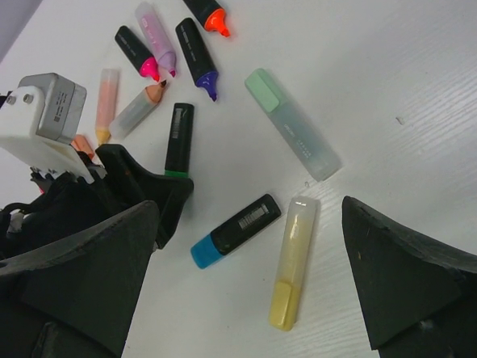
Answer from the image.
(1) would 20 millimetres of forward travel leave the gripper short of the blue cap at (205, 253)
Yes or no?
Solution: Yes
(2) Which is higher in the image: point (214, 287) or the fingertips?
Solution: In the image, the fingertips appear higher than point (214, 287).
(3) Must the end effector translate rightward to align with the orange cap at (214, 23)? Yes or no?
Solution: No
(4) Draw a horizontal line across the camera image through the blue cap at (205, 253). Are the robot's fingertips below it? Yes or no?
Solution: No.
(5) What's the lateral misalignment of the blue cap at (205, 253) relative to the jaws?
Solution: 48 millimetres left, more or less.
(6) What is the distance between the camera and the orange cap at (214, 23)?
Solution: It's about 315 millimetres away.
